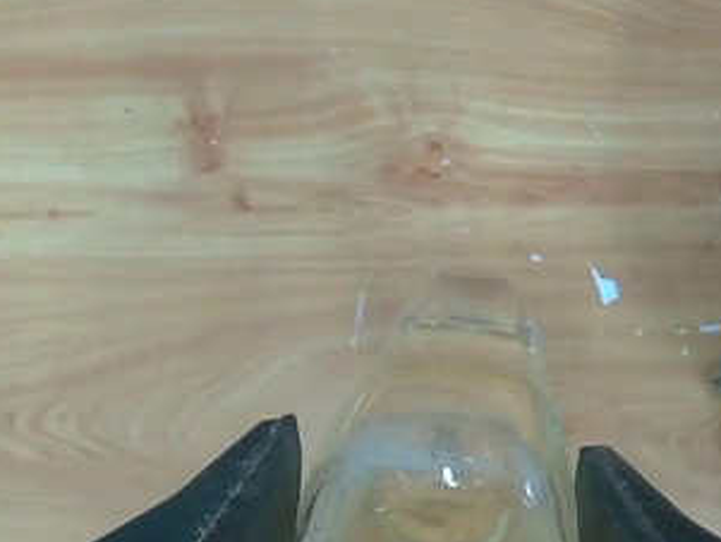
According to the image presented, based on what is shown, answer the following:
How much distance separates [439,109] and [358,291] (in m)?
0.078

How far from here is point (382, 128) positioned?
1.220ft

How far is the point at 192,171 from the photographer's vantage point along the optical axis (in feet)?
1.247

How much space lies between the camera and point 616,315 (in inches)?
13.54

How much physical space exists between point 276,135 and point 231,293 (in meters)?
0.065

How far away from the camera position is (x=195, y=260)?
37.3 centimetres

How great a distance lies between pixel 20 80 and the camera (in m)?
0.399

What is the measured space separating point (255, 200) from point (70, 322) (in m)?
0.086

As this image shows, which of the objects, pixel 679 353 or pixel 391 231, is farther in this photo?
pixel 391 231

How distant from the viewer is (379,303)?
0.358m

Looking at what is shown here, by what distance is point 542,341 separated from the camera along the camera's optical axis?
346 millimetres

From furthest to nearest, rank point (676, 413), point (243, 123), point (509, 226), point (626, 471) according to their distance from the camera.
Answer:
point (243, 123) > point (509, 226) > point (676, 413) > point (626, 471)

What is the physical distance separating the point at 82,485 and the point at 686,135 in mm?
267

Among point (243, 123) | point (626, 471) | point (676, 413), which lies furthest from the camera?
point (243, 123)

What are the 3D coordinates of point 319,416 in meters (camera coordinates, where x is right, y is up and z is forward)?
(-0.015, -0.055, 0.353)

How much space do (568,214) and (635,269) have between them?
33 mm

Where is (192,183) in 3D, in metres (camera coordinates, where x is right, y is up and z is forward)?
(-0.065, 0.034, 0.379)

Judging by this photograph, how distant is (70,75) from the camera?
0.396 metres

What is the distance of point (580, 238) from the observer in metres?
0.352

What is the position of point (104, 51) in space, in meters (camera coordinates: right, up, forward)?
(-0.102, 0.088, 0.396)

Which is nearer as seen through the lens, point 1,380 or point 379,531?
point 379,531

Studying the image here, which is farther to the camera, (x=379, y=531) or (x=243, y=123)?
(x=243, y=123)

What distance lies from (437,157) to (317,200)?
49 millimetres
